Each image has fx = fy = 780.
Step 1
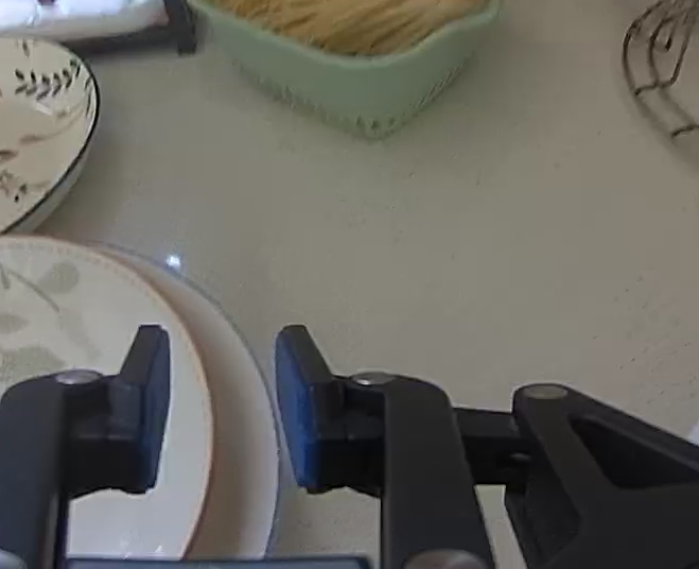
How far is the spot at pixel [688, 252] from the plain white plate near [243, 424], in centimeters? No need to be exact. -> roughly 20 cm
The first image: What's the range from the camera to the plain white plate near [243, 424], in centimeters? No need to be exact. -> roughly 24 cm
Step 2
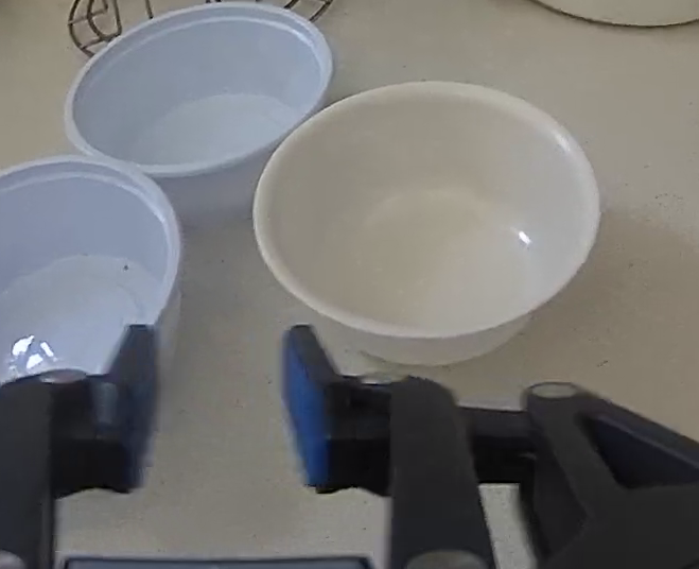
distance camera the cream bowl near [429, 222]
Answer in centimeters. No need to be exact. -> roughly 31 cm
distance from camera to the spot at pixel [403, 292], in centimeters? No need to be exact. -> roughly 30 cm
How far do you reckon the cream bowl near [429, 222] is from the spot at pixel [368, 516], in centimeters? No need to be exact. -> roughly 12 cm
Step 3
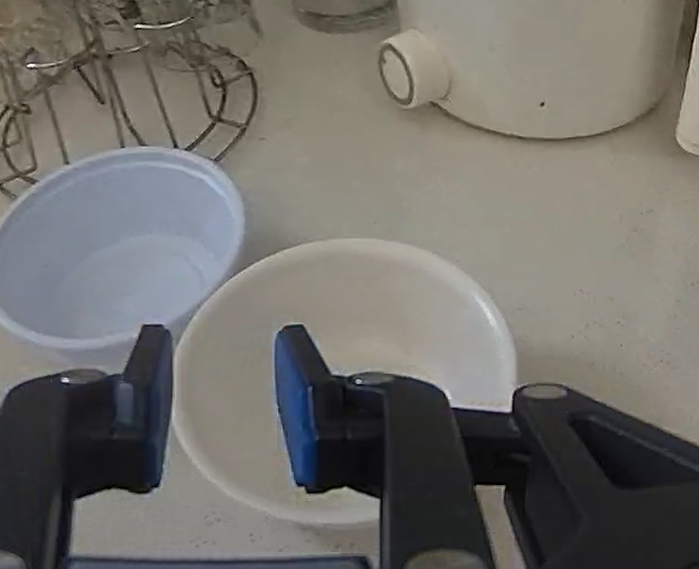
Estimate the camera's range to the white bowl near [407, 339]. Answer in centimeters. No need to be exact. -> roughly 31 cm
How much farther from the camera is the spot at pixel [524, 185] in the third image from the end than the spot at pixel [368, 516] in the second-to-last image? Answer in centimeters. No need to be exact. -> 10 cm
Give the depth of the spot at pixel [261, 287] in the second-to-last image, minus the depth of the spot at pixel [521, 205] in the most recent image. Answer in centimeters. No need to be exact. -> -7 cm
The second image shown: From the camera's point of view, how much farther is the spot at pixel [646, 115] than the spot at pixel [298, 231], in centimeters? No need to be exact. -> roughly 6 cm
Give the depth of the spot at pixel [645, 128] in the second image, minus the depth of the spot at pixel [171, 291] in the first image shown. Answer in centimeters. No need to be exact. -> 7 cm
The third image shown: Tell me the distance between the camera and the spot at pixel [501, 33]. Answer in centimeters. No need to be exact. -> roughly 35 cm
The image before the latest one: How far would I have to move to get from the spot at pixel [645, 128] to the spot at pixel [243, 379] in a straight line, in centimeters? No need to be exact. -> roughly 21 cm
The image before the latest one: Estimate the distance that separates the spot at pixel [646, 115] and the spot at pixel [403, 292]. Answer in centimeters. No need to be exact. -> roughly 15 cm
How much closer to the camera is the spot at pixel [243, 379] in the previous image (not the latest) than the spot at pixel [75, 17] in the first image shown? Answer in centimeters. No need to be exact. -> 13 cm
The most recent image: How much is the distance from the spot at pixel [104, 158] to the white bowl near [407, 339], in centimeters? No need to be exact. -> roughly 17 cm
